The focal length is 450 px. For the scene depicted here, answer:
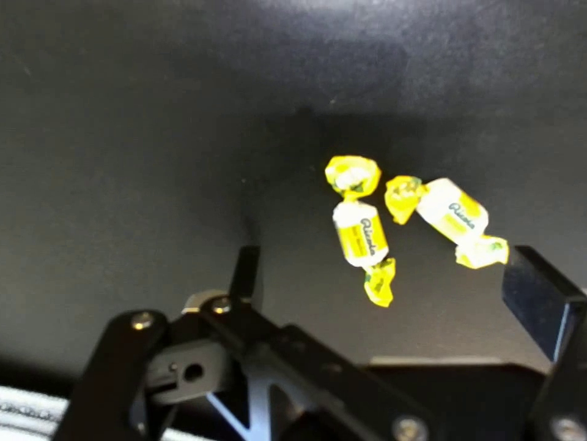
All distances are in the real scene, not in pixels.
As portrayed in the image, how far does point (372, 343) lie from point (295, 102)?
0.106 m

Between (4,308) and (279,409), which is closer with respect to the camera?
(279,409)

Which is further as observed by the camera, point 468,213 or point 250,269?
point 468,213

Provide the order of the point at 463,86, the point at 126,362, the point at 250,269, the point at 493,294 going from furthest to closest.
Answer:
the point at 493,294
the point at 463,86
the point at 250,269
the point at 126,362

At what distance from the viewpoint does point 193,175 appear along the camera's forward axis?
16.2 centimetres

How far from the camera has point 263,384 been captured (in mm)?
94

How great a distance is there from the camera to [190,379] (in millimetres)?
116

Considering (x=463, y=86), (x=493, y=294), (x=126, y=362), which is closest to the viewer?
(x=126, y=362)

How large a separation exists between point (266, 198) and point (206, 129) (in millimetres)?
33

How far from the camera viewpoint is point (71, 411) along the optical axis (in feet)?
0.268

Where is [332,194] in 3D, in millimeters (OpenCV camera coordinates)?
(15, -10, 168)

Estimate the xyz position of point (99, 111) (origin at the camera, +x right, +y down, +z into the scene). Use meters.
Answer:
(-0.065, -0.037, 0.152)

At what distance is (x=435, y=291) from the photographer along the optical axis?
0.607 ft

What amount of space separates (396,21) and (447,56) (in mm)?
21

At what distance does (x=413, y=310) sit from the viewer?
18.8 cm

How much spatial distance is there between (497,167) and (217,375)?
125 millimetres

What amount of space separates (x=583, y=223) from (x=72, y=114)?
7.72 inches

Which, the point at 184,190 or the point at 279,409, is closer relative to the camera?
the point at 279,409

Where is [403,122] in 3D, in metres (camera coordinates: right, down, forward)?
(0.039, -0.035, 0.160)

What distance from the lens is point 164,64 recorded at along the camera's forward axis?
5.83 inches

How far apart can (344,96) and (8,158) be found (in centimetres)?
11.7

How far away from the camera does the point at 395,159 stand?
0.164 m

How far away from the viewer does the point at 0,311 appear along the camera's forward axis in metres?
0.176
